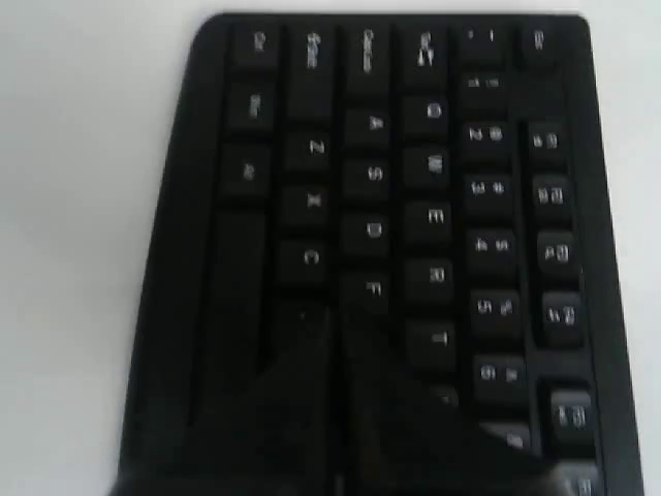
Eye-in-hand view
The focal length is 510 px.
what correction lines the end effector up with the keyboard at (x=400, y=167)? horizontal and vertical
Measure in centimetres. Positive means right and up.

(2.2, 3.5)

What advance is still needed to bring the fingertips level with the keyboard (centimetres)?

5.8

